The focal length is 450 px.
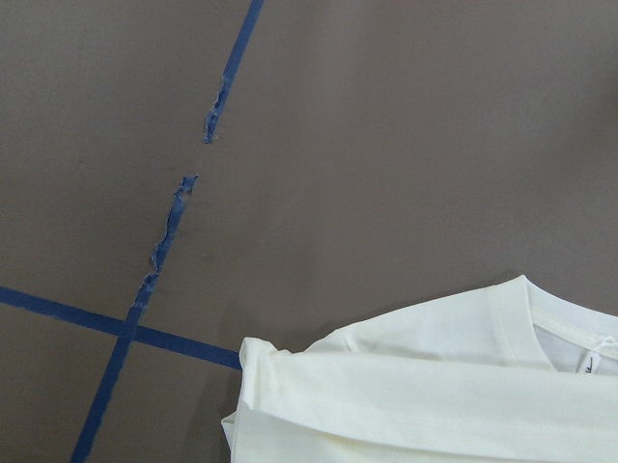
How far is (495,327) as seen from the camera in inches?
11.59

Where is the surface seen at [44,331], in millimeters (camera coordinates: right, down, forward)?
(-170, 63, 288)

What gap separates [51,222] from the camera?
0.313 meters

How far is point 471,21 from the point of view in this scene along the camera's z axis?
14.87 inches

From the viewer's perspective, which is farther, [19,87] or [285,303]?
[19,87]

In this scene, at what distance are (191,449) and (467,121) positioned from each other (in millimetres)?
300

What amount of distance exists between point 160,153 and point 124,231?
6.4 centimetres

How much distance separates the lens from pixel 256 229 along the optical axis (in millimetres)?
314

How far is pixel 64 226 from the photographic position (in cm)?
31.2

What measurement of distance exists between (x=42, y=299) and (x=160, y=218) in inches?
3.62

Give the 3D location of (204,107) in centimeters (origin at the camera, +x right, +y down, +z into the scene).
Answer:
(-8.1, -9.7, 34.5)

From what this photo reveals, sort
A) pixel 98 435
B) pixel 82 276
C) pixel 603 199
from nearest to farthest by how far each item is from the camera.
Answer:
pixel 98 435 → pixel 82 276 → pixel 603 199

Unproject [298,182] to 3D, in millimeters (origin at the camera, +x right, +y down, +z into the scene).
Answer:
(-8, -37, 327)

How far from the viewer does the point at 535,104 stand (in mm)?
353

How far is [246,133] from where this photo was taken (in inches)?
13.32

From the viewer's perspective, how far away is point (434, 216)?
0.320 m

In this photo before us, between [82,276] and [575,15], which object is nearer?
[82,276]

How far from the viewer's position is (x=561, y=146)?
13.45 inches

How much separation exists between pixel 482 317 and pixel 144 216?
240 millimetres

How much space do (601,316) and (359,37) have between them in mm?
275

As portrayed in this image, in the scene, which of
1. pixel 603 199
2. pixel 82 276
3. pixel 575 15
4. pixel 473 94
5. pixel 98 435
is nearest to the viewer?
pixel 98 435

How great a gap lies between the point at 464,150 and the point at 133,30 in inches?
11.11

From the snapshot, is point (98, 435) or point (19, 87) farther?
point (19, 87)
